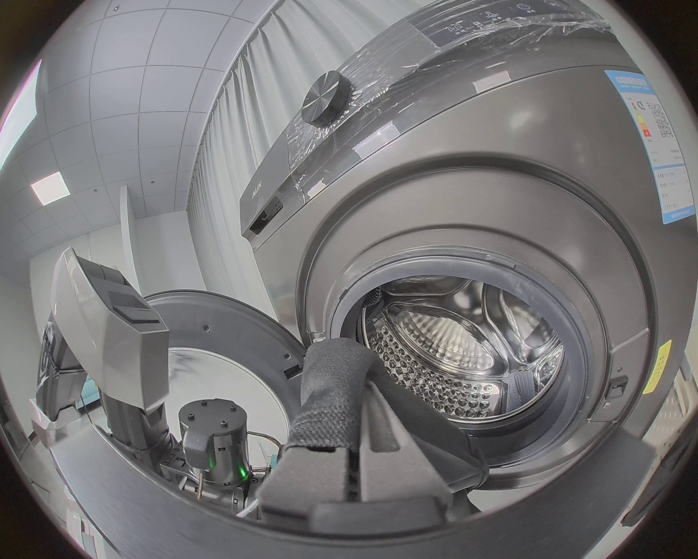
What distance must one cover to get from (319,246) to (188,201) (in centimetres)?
494.6

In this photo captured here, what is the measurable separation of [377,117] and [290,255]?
0.204 meters

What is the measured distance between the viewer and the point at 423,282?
467 mm

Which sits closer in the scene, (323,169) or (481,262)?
(481,262)

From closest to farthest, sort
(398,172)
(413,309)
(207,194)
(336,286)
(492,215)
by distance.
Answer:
(492,215), (398,172), (336,286), (413,309), (207,194)

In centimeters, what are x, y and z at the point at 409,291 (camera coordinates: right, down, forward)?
(16.5, 3.4, 50.5)

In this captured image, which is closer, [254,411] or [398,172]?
[398,172]

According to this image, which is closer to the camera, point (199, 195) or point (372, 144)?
point (372, 144)

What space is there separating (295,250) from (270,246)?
2.95 inches

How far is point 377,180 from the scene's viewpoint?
151 mm

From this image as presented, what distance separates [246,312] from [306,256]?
130 millimetres

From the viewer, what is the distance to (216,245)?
6.957 ft

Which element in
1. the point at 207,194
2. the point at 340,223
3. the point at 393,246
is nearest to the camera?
the point at 393,246

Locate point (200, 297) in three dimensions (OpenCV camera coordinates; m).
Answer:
(-0.226, 0.029, 0.239)

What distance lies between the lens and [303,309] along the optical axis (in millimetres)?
304

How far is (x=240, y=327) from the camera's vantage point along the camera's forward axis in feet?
0.824

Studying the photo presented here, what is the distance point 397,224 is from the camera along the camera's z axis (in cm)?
16.4

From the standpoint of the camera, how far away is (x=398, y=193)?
15.0 cm

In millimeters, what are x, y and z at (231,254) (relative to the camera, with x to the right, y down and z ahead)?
(-1264, -258, 1807)

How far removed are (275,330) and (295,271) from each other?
0.100 meters

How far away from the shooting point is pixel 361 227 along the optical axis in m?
0.188

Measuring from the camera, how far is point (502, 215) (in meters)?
0.107
